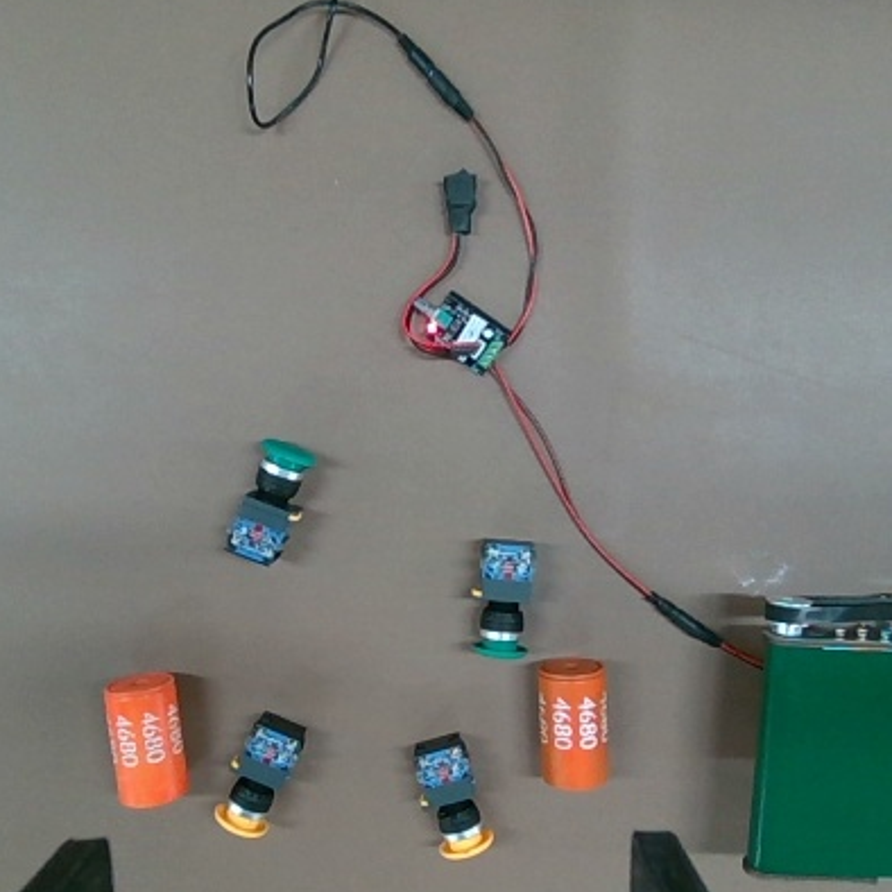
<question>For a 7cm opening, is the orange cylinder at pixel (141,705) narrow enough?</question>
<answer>Yes.</answer>
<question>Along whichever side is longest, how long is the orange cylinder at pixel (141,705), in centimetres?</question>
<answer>8.6cm.</answer>
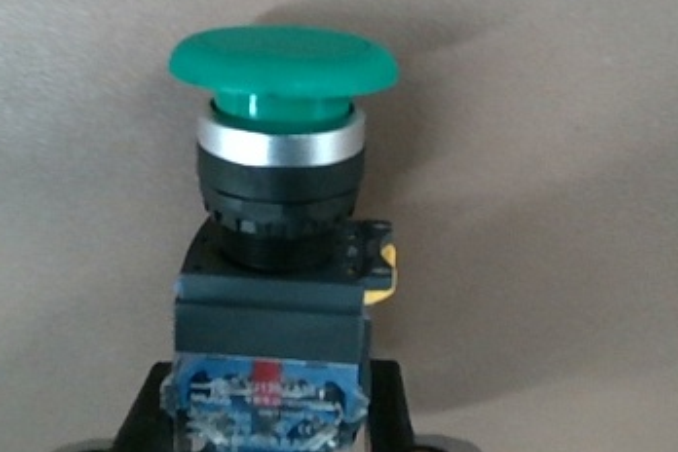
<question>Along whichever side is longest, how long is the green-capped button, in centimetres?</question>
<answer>3.6cm.</answer>
